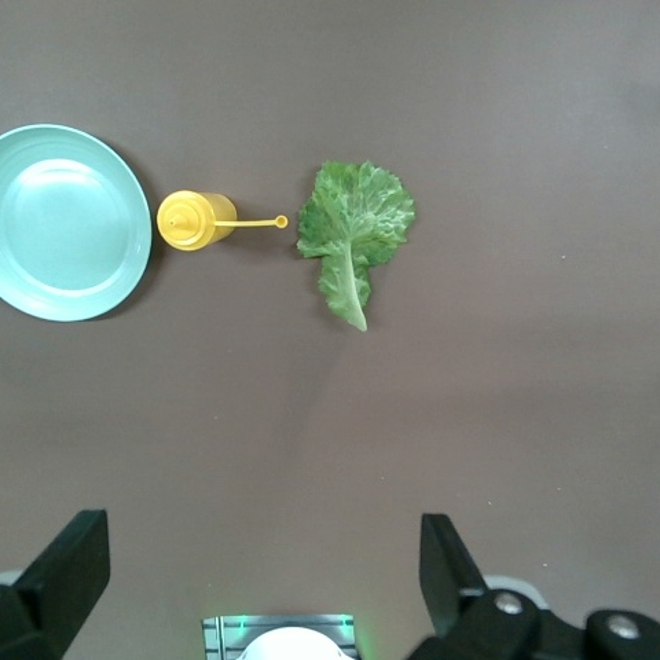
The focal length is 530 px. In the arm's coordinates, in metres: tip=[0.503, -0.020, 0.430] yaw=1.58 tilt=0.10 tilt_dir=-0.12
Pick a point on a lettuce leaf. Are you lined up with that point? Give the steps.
Lettuce leaf: pixel (355, 222)
Going straight down, the gripper lands at: (295, 303)
Error right in the picture ~ 0.064 m
Error up in the picture ~ 0.087 m
Picture right, in the arm's axes = (cos(yaw), sin(yaw)) = (cos(1.58), sin(1.58)) = (-0.009, 1.000)
Picture up, in the arm's axes = (-sin(yaw), cos(yaw)) = (-1.000, -0.009)
Move = error right * picture right + error up * picture up = 0.064 * (-0.009, 1.000) + 0.087 * (-1.000, -0.009) = (-0.088, 0.063) m
New position = tip + move = (0.503, -0.020) + (-0.088, 0.063) = (0.415, 0.043) m
Length of the move = sqrt((-0.088)**2 + 0.063**2) = 0.108 m
Lined up (within 0.02 m)? 0.108 >= 0.02, so no
